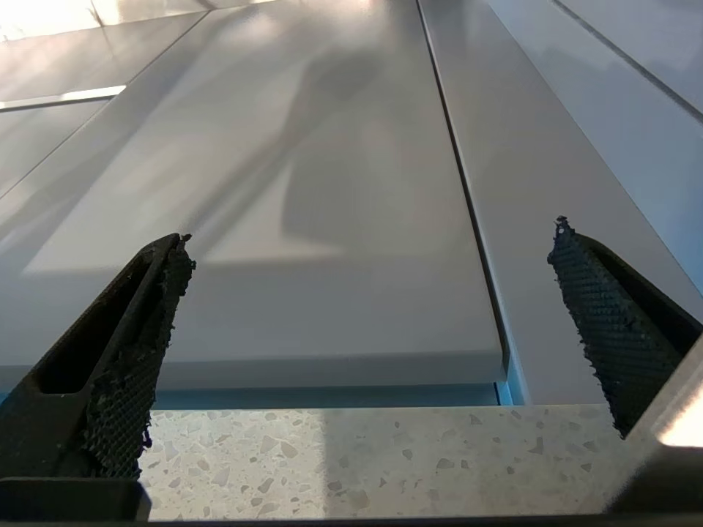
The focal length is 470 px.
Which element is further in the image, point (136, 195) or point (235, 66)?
point (235, 66)

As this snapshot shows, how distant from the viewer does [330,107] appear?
0.38 m

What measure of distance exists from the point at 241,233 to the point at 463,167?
139mm

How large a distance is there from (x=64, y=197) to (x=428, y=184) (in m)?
0.24

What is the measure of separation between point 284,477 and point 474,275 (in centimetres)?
12.8

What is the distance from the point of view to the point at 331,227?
257mm

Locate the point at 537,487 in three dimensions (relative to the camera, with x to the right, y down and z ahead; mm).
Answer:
(47, 57, 121)

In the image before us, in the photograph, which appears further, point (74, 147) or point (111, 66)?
point (111, 66)

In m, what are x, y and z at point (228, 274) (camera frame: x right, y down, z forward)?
(-0.062, 0.005, 0.235)

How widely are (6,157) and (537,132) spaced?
416mm

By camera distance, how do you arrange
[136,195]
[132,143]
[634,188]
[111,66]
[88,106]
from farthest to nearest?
[111,66] → [88,106] → [132,143] → [136,195] → [634,188]

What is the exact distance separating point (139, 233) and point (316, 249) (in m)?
0.11

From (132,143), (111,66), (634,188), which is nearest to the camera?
(634,188)

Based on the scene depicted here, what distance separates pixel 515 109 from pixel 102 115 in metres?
0.36

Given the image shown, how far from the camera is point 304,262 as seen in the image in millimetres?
237

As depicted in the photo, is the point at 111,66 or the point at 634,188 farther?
the point at 111,66

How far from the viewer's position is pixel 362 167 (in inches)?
11.88

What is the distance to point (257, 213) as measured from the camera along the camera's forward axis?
10.84 inches

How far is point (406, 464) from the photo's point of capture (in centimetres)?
12.8

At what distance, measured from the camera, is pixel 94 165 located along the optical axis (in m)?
0.35

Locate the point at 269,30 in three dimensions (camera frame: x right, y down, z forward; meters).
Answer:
(-0.105, -0.299, 0.600)

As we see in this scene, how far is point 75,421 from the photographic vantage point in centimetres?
6.7

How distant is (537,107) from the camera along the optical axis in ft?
1.12
